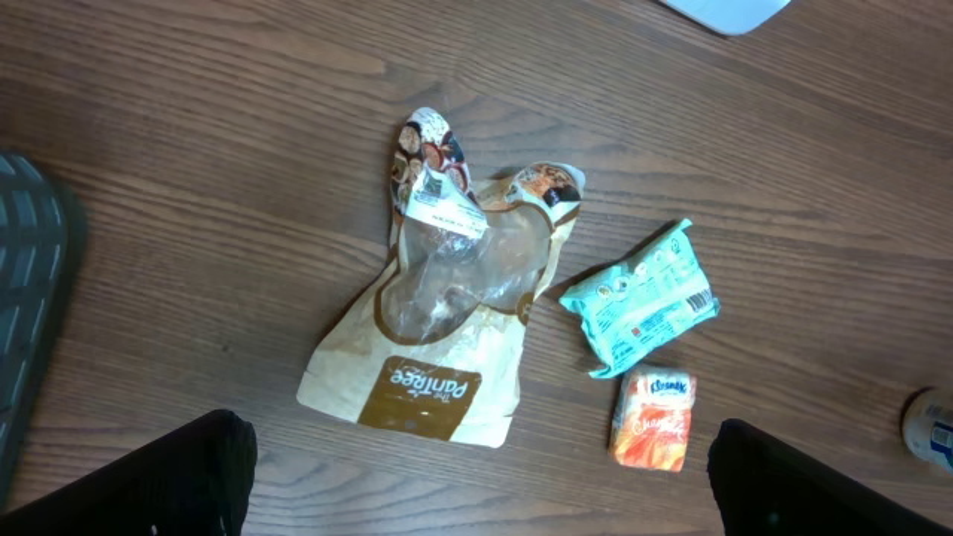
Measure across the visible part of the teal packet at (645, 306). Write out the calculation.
True size ≈ 6.9 cm
Edge pixels: (619, 262), (667, 341)
Size in the image = sqrt((667 - 619)^2 + (341 - 262)^2) = 92 px
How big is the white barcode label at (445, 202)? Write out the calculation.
True size ≈ 4.6 cm
Edge pixels: (413, 191), (485, 217)
Size in the image = sqrt((485 - 413)^2 + (217 - 191)^2) = 77 px
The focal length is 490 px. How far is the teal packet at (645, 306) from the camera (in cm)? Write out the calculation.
Distance from the camera = focal length * true size / size in the image = 490 * 6.9 / 92 = 36.8 cm
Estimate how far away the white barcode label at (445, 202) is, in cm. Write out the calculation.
Distance from the camera = focal length * true size / size in the image = 490 * 4.6 / 77 = 29.3 cm
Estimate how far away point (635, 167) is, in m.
0.371
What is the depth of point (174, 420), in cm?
32.7
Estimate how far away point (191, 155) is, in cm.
31.6
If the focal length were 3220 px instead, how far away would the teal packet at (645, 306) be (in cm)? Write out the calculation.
Distance from the camera = focal length * true size / size in the image = 3220 * 6.9 / 92 = 241.5 cm
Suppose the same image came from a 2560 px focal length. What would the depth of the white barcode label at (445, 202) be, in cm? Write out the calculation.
Distance from the camera = focal length * true size / size in the image = 2560 * 4.6 / 77 = 152.9 cm
